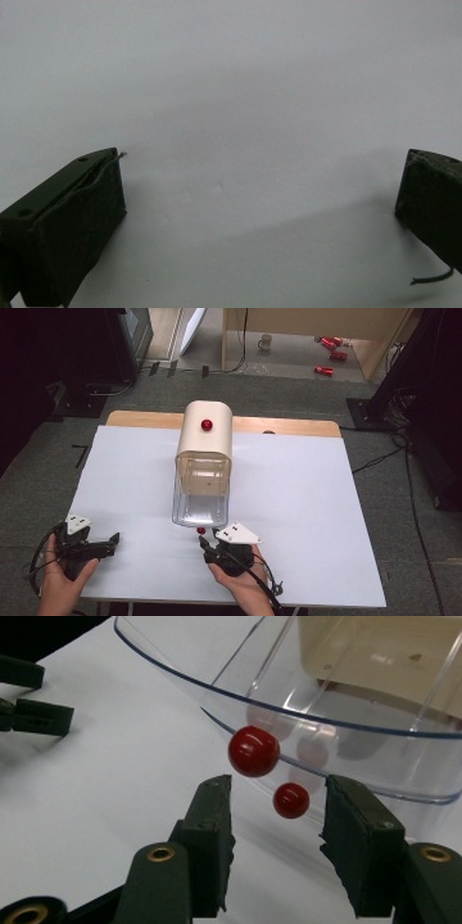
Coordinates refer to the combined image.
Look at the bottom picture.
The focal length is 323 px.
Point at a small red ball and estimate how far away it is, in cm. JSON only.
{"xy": [292, 800], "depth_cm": 15.0}
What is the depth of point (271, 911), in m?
0.15
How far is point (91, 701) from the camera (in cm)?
29.3
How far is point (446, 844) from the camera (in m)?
0.16
